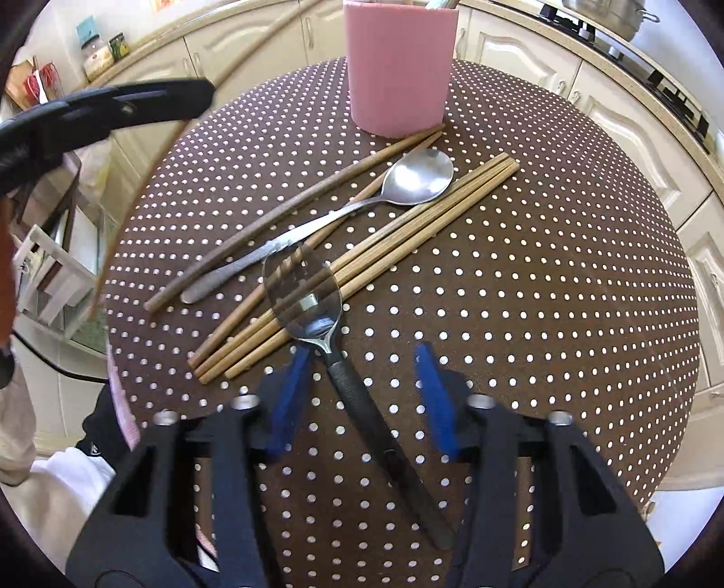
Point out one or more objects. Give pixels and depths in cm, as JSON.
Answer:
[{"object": "black-handled fork", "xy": [344, 375], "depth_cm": 11.9}]

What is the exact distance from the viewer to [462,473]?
3.96 inches

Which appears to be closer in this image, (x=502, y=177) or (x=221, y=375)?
(x=221, y=375)

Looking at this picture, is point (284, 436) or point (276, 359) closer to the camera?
point (284, 436)

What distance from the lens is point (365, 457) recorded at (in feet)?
0.350

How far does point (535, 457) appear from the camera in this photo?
61mm

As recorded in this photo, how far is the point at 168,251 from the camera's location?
0.518 ft

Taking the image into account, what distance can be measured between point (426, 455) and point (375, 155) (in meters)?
0.180

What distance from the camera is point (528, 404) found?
11.3cm

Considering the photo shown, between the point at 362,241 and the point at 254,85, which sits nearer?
the point at 362,241

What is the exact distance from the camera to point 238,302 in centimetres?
14.1

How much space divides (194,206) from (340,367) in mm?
156

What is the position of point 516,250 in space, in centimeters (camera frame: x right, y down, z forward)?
(9.3, -1.8, 15.1)

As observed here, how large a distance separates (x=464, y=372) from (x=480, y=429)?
57 millimetres

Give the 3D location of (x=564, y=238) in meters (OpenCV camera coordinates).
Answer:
(0.138, -0.029, 0.155)

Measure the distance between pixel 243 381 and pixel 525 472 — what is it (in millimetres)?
150

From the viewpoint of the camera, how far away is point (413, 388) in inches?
4.75

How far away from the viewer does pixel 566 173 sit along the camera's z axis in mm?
184
